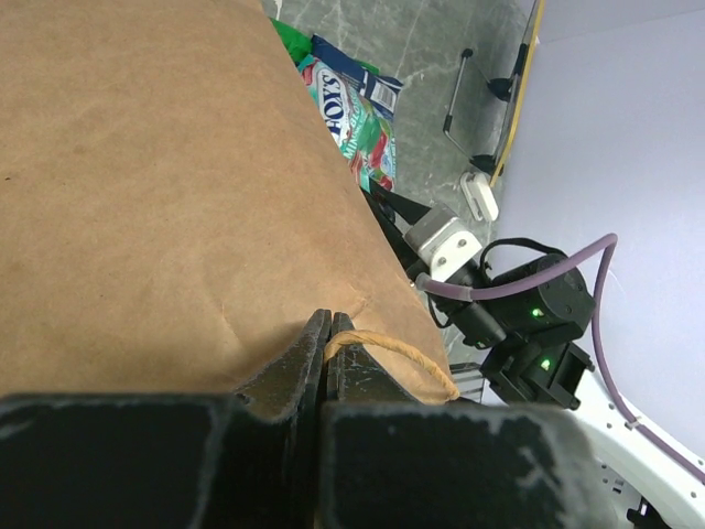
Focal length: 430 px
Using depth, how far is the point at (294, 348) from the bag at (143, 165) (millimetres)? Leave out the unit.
104

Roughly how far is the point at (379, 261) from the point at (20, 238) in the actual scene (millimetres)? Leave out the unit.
138

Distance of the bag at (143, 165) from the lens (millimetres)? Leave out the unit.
163

